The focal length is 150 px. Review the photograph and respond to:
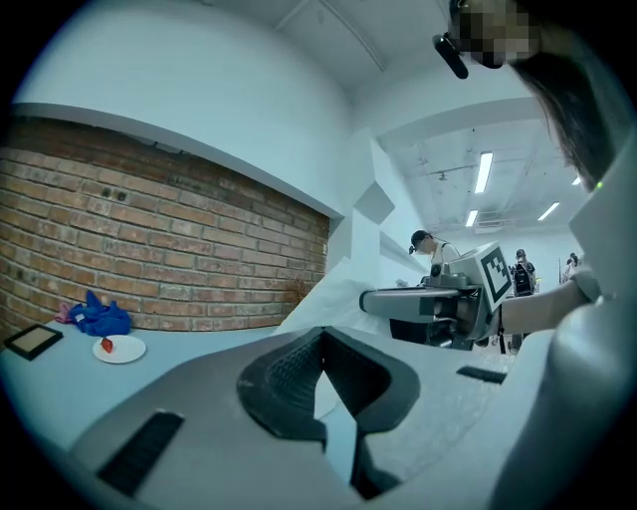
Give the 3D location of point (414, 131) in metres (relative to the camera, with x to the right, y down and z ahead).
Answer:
(0.735, -0.959, 0.862)

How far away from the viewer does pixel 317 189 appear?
30.60 inches

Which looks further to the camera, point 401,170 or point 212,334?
point 401,170

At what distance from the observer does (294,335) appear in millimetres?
97

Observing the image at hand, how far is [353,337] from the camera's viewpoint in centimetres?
9.5

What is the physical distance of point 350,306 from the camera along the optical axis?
0.159 metres

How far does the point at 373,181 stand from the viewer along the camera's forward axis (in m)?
0.841

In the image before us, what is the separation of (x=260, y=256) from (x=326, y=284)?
1.957 feet

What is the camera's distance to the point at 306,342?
3.54 inches

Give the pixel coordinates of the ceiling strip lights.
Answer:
[485, 172]

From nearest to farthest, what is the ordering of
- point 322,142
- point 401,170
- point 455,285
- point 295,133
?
point 455,285, point 295,133, point 322,142, point 401,170

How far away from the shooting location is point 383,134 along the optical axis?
956 mm

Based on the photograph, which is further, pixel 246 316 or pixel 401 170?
pixel 401 170

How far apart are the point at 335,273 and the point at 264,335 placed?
0.583 m

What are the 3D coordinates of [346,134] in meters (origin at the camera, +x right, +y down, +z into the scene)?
(0.224, -1.011, 1.061)

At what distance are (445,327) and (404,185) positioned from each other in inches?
123.67

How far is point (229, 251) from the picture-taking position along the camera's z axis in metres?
0.575

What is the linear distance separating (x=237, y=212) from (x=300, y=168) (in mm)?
374
